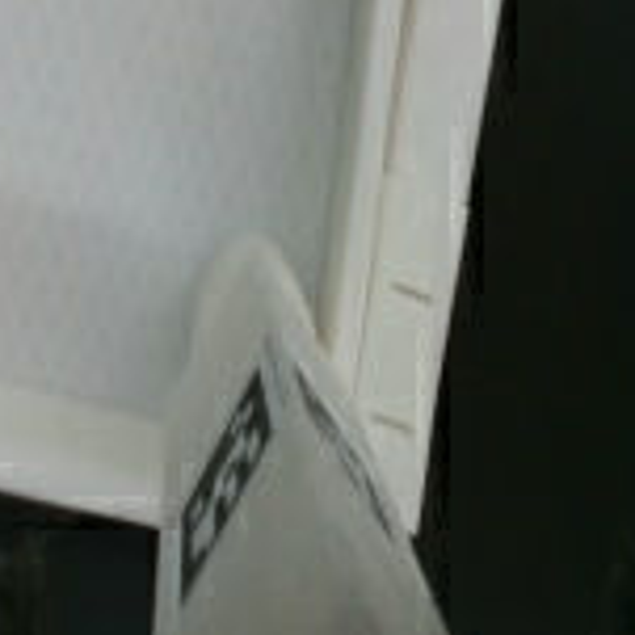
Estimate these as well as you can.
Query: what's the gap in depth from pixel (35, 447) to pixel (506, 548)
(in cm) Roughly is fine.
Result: 5
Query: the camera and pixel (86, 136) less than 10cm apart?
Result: nope
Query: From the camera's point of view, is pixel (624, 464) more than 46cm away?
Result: nope
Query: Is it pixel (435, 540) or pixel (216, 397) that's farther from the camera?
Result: pixel (435, 540)
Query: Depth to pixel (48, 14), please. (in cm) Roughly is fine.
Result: 17
